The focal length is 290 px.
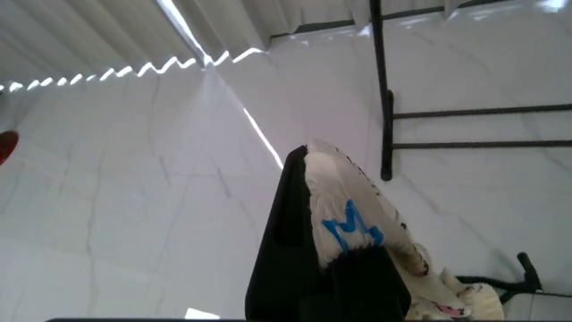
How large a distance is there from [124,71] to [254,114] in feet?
4.029

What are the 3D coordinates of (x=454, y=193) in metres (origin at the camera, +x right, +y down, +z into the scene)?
(0.569, 0.102, 0.956)

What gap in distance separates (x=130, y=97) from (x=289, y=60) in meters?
1.085

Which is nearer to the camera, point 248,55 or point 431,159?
point 431,159

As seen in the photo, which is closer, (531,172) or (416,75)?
(531,172)

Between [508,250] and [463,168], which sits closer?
[508,250]

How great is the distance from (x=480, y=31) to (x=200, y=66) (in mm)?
1470

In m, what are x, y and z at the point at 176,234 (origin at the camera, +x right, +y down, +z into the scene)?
(-0.459, 0.308, 1.233)

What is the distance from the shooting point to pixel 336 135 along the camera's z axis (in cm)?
122.7

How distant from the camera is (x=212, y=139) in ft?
4.769

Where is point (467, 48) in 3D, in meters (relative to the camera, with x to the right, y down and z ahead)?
(0.787, -0.489, 1.219)

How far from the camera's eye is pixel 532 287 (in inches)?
28.74

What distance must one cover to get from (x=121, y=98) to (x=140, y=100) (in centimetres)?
18.5

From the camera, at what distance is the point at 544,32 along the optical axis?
3.724 feet

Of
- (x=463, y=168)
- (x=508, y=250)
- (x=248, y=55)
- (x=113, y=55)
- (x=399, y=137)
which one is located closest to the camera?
(x=508, y=250)

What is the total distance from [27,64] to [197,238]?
2.213m

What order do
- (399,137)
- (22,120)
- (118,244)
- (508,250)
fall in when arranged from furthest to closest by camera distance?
(22,120), (118,244), (399,137), (508,250)

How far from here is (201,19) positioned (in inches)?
59.90

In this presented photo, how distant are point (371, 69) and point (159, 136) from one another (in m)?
1.160

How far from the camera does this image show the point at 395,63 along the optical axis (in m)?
1.311

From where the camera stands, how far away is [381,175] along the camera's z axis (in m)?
1.061

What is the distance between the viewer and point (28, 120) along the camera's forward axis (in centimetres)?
217.0

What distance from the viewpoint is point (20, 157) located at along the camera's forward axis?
194.2 centimetres
